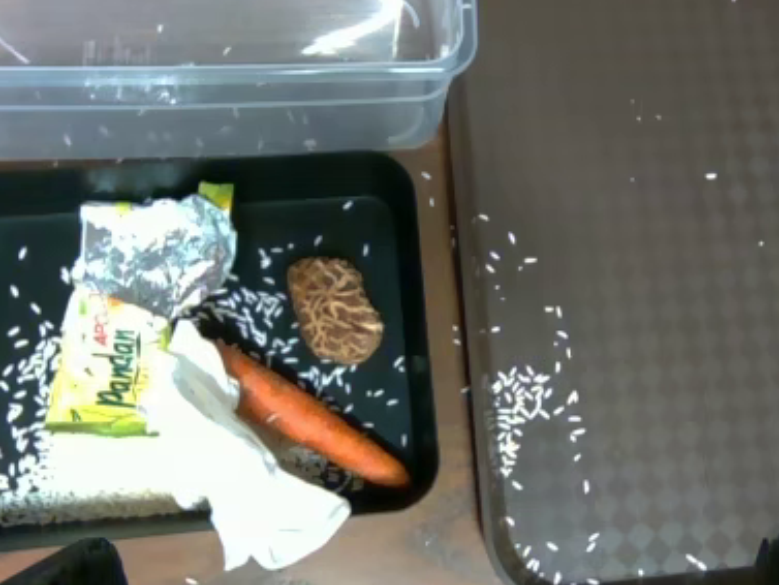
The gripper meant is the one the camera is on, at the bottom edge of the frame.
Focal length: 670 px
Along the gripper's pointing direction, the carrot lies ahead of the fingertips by 22 cm.
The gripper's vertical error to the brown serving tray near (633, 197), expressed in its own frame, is 3 cm down.
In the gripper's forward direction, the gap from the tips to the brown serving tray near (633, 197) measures 33 cm.
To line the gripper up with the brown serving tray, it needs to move 11 cm right.
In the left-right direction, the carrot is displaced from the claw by 8 cm left.
